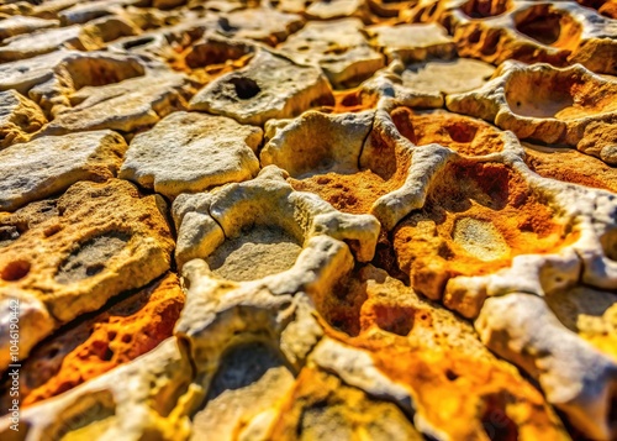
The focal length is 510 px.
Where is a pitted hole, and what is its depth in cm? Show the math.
Location: (256, 255)
Endpoints: (209, 264), (299, 243)
Apparent size = sqrt((299 - 209)**2 + (264 - 243)**2) = 92 px
Physical size ~ 5.5 cm
Depth = focal length * physical size / apparent size = 510 * 5.5 / 92 = 30.5 cm
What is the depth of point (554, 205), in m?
0.30
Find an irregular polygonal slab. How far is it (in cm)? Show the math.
Location: (272, 234)
Endpoints: (175, 221), (373, 248)
Apparent size = sqrt((373 - 175)**2 + (248 - 221)**2) = 200 px
Physical size ~ 12.0 cm
Depth = focal length * physical size / apparent size = 510 * 12.0 / 200 = 30.6 cm
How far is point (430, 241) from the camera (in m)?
0.29
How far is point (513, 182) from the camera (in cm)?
32.3
